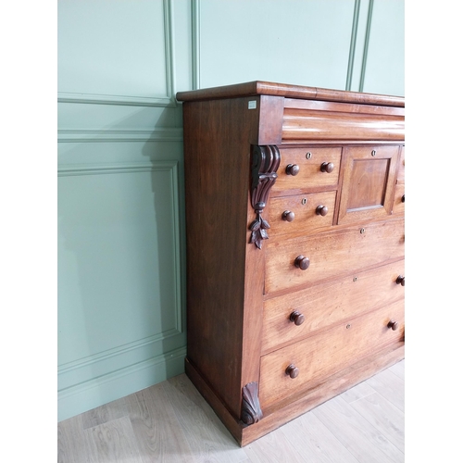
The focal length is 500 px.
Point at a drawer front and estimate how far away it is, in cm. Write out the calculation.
Location: (328, 354)
Edge pixels: (259, 389), (402, 315)
Size in pixels = √((402 − 259)² + (389 − 315)²) = 161 px
Real size ≈ 67.6 cm
Depth = focal length × real size / size in pixels = 500 × 67.6 / 161 = 209.9 cm
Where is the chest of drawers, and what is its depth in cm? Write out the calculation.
Location: (291, 245)
Edge pixels: (277, 426), (302, 87)
Size in pixels = √((302 − 277)² + (426 − 87)²) = 340 px
Real size ≈ 128.7 cm
Depth = focal length × real size / size in pixels = 500 × 128.7 / 340 = 189.3 cm
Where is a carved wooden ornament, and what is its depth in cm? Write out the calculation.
Location: (262, 187)
Edge pixels: (256, 245), (266, 145)
Size in pixels = √((266 − 256)² + (245 − 145)²) = 100 px
Real size ≈ 32.8 cm
Depth = focal length × real size / size in pixels = 500 × 32.8 / 100 = 164.0 cm
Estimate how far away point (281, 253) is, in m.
1.817
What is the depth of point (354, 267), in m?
2.052
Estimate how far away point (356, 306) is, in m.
2.137
